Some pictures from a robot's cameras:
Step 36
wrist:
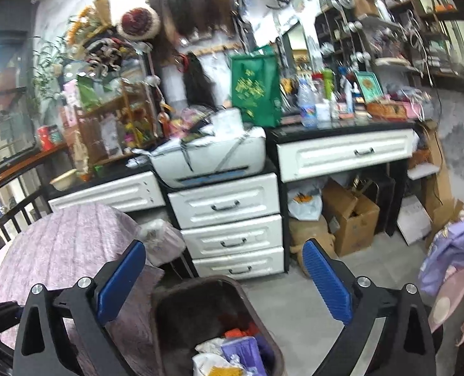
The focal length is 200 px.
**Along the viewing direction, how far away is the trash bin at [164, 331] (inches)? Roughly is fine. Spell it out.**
thirteen inches

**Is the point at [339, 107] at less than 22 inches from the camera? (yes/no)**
no

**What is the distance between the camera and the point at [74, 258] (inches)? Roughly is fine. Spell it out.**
eleven inches

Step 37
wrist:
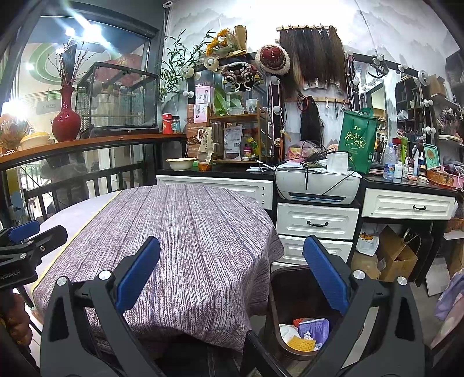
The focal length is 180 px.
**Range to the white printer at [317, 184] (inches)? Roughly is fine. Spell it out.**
twenty-nine inches

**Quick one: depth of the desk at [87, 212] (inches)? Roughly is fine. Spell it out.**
nineteen inches

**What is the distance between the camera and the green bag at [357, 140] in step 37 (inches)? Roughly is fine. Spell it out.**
twenty-nine inches

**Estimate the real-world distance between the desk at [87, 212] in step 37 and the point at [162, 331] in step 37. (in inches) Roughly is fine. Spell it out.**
twenty-two inches

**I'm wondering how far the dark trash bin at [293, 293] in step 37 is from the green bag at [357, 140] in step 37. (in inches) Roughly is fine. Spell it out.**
thirty inches

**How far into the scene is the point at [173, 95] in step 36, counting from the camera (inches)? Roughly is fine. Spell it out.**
thirty-eight inches

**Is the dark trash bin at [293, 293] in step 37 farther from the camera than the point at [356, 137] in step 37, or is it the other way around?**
the point at [356, 137] in step 37

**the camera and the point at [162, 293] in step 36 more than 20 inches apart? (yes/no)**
no

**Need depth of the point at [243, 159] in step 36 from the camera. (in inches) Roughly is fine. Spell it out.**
twenty-six inches

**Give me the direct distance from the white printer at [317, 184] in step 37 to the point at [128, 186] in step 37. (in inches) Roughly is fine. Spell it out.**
sixty-five inches

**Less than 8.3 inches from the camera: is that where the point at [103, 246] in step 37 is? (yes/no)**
no

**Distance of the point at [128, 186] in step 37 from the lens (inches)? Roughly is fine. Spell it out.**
sixty-two inches

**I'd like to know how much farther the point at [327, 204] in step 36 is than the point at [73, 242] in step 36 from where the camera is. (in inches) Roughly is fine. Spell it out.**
twenty-seven inches

